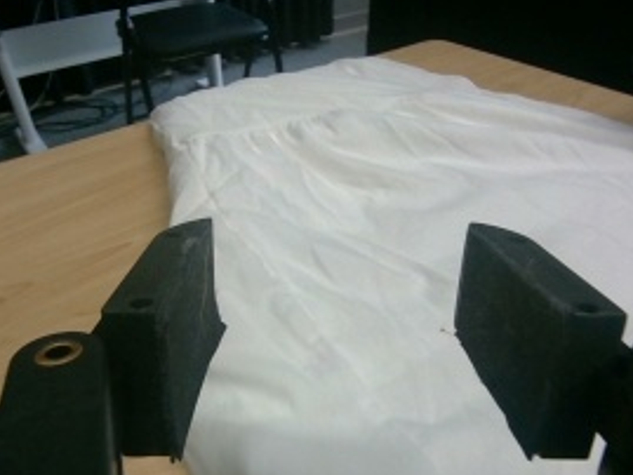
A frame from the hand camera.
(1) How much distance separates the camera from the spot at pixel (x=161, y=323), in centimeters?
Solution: 7.1
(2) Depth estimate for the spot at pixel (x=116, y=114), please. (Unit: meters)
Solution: 2.000
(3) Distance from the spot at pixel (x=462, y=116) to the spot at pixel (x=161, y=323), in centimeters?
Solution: 48.3
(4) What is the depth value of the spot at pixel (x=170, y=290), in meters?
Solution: 0.077
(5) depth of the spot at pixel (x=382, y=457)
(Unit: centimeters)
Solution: 22.7
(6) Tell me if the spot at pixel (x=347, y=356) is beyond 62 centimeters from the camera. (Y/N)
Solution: N.
